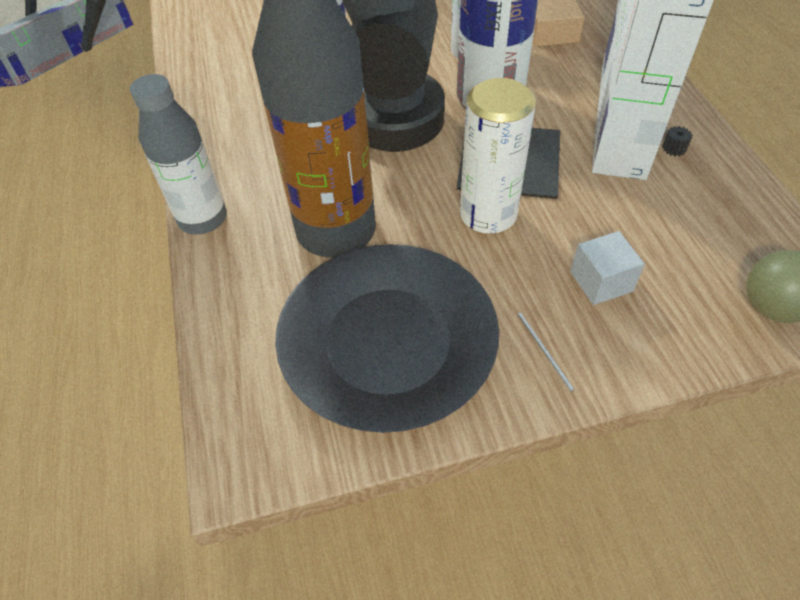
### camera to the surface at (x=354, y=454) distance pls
47.3cm

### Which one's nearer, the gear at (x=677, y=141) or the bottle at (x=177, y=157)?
The bottle

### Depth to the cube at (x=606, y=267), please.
51.8cm

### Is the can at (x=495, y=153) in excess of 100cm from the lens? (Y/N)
N

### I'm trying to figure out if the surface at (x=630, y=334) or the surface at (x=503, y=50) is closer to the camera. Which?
The surface at (x=630, y=334)

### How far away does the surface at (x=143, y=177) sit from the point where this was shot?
176.2cm

